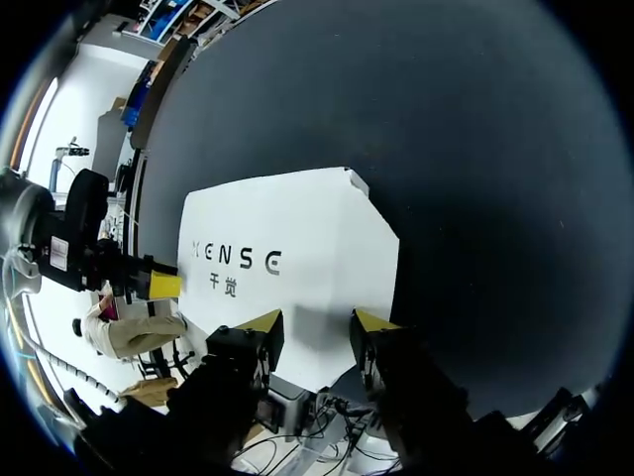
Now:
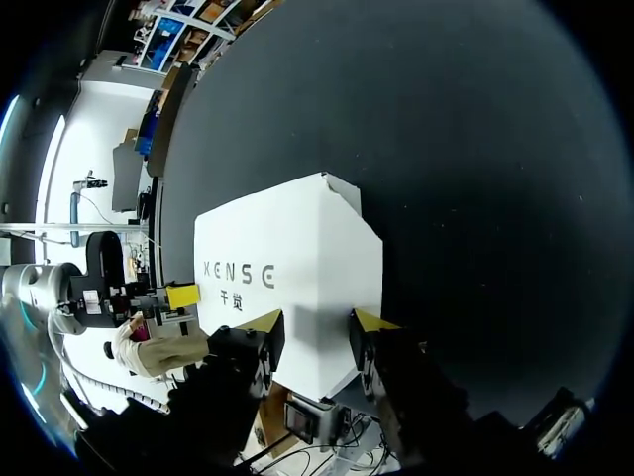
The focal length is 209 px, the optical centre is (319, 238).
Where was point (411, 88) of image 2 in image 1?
[430, 100]
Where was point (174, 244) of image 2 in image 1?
[153, 221]
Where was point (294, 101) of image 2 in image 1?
[307, 89]
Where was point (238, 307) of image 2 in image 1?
[231, 293]
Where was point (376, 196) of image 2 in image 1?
[388, 197]
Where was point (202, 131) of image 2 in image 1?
[197, 106]
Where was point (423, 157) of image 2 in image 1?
[434, 166]
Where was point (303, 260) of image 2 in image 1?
[316, 251]
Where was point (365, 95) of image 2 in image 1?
[383, 97]
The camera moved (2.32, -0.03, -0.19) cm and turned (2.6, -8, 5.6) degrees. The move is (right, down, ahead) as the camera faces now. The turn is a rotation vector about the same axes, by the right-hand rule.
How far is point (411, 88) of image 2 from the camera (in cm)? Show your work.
Match in image 1: (430, 100)
Lens distortion: too large to triangulate
Estimated depth ≈ 11.0 cm
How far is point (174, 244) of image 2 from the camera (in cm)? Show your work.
Match in image 1: (153, 221)
Lens distortion: too large to triangulate
Estimated depth ≈ 42.3 cm
